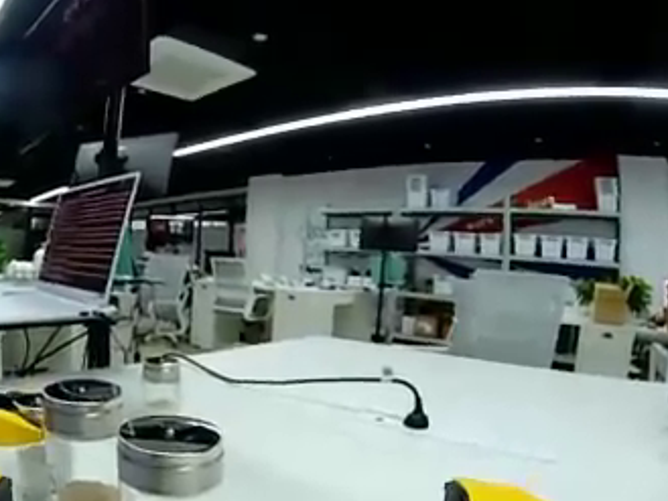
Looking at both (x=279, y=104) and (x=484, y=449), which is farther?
(x=279, y=104)

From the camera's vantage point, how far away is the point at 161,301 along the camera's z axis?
276.6 cm

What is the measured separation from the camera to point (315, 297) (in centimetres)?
394.6

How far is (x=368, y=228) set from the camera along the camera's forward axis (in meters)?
4.287

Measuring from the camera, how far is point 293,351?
1.064 m

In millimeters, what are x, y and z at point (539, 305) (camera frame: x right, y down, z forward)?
(763, 176, 1440)

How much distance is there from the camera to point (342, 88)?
13.133 ft

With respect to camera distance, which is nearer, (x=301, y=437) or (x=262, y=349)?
(x=301, y=437)

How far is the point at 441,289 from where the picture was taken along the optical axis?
536.5 cm

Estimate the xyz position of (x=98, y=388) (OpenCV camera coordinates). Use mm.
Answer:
(-154, 92, 244)

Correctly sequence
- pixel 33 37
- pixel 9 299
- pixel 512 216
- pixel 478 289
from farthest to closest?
pixel 512 216 → pixel 478 289 → pixel 33 37 → pixel 9 299

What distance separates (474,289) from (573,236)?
3.604 meters

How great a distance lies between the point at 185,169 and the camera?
231.88 inches

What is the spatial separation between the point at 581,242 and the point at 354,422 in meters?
4.801

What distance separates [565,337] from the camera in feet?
10.378

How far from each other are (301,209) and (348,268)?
42.05 inches

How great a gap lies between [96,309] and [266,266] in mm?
5312

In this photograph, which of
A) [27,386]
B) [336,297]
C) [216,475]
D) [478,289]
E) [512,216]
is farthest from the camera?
[512,216]

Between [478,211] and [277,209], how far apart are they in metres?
2.798

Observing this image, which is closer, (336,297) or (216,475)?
(216,475)

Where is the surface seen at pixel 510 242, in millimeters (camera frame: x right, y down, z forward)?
(2151, -135, 4882)

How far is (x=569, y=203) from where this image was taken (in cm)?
461.2

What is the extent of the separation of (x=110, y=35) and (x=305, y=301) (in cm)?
340.7
